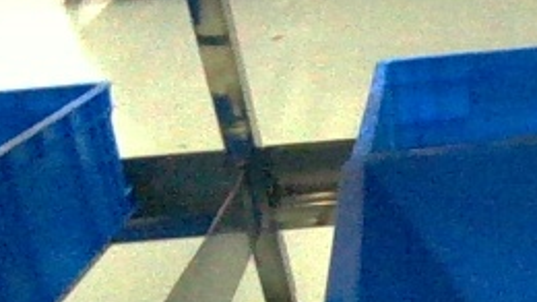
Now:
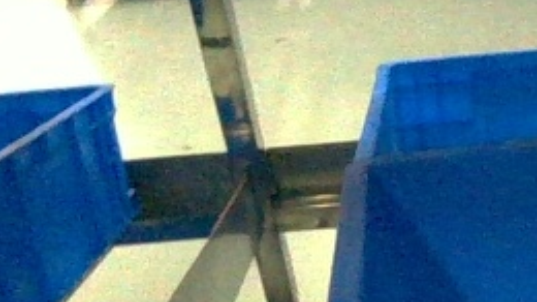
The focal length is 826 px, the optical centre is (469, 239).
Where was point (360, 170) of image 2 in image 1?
[357, 168]
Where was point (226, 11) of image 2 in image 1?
[223, 8]
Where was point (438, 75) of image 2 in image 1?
[436, 72]
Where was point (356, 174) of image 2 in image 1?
[353, 172]
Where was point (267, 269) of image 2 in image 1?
[264, 268]
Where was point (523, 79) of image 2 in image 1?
[521, 76]
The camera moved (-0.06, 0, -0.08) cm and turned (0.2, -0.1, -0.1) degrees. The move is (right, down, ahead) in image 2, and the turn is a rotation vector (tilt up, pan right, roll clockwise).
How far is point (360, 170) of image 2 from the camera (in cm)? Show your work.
Match in image 1: (357, 168)
Lens distortion: small
With the camera's turn undone = (357, 168) rotated by (-0.2, 0.1, 0.1) degrees = (359, 171)
Parallax in x = 359 − 360 = -1 px, too small to triangulate
Depth ≈ 58.2 cm
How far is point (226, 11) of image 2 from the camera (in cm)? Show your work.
Match in image 1: (223, 8)
Lens distortion: small
With the camera's turn undone = (223, 8) rotated by (-0.2, 0.1, 0.1) degrees = (225, 11)
Parallax in x = 225 − 226 = -1 px, too small to triangulate
Depth ≈ 93.2 cm
